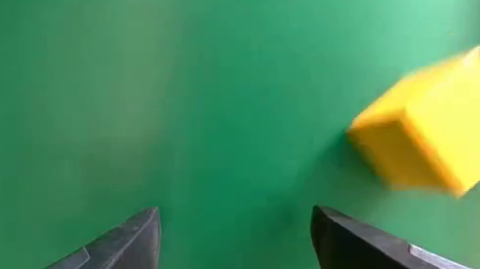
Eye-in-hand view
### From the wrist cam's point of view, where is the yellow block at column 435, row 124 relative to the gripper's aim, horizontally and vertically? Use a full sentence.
Relative to where the gripper currently aims, the yellow block at column 435, row 124 lies 50 millimetres right and 36 millimetres up.

